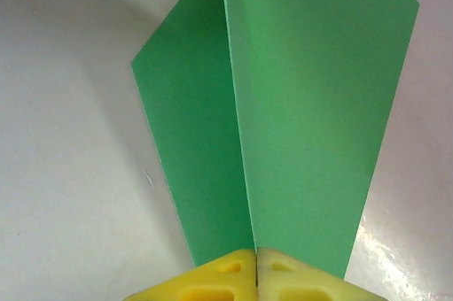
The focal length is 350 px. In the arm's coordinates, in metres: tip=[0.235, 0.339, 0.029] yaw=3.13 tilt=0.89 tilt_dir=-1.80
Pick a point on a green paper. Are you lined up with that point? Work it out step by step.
Green paper: pixel (181, 67)
Spot straight below the gripper: (242, 270)
Offset right in the picture ≈ -0.025 m
Offset up in the picture ≈ 0.069 m
Picture right, in the arm's axes = (cos(yaw), sin(yaw)) = (cos(3.13), sin(3.13)) = (-1.000, 0.012)
Picture up, in the arm's axes = (-sin(yaw), cos(yaw)) = (-0.012, -1.000)
Move = offset right · picture right + offset up · picture up = -0.025 · (-1.000, 0.012) + 0.069 · (-0.012, -1.000) = (0.024, -0.069) m
Target = tip + move = (0.235, 0.339) + (0.024, -0.069) = (0.259, 0.270) m
Distance to move = √(0.024² + (-0.069)²) = 0.073 m
Lined up (within 0.02 m)? 0.073 ≥ 0.02, so no
